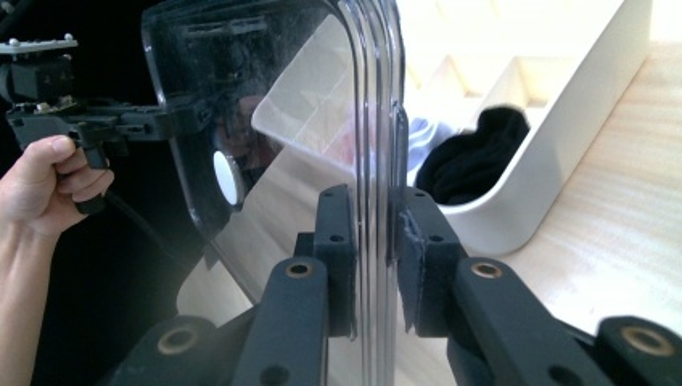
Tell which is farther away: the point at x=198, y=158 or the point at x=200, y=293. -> the point at x=200, y=293
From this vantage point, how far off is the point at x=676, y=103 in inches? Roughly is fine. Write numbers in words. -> eight inches
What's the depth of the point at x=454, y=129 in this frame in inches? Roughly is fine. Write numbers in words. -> eight inches
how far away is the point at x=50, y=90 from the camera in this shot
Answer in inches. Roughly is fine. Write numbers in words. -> twelve inches
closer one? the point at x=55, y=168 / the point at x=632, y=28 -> the point at x=632, y=28
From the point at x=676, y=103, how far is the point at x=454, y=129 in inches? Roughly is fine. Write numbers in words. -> five inches
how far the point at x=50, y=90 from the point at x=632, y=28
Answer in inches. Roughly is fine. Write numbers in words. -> seventeen inches
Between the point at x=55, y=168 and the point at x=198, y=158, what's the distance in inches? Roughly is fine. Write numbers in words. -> five inches
